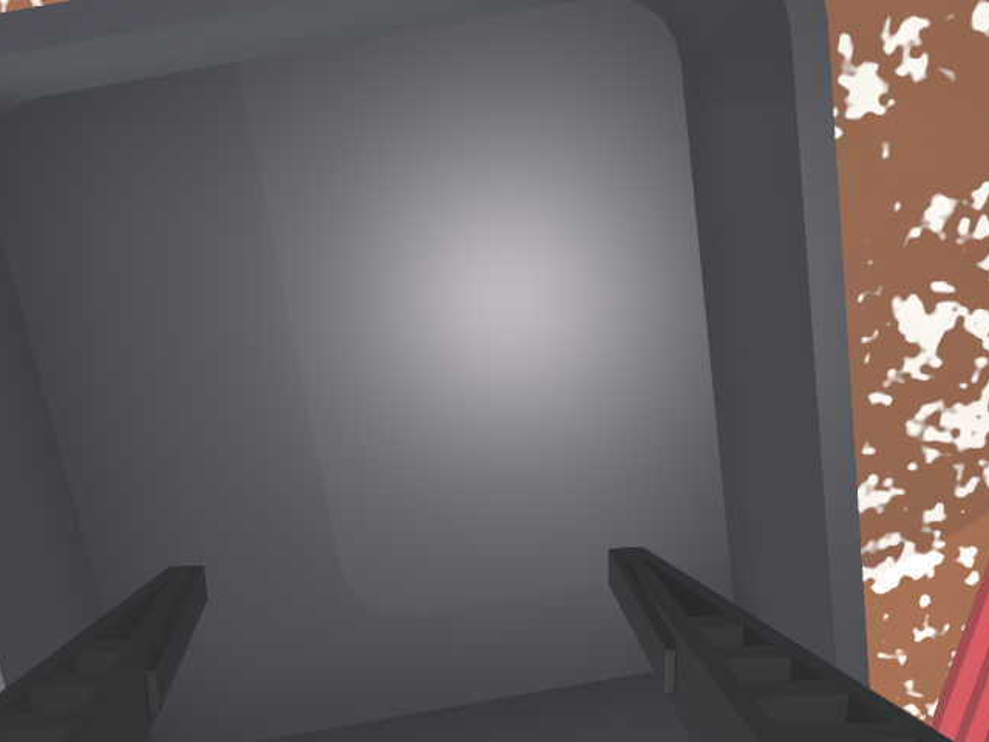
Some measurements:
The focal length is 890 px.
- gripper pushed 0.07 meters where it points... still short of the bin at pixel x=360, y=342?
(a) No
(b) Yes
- (b)
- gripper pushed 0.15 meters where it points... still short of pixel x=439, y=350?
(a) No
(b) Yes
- (a)
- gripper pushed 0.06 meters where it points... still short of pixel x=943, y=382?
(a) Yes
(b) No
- (a)
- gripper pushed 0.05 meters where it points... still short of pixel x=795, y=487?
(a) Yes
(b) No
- (a)
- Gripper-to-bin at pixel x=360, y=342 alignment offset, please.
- 0.011 meters left / 0.017 meters up
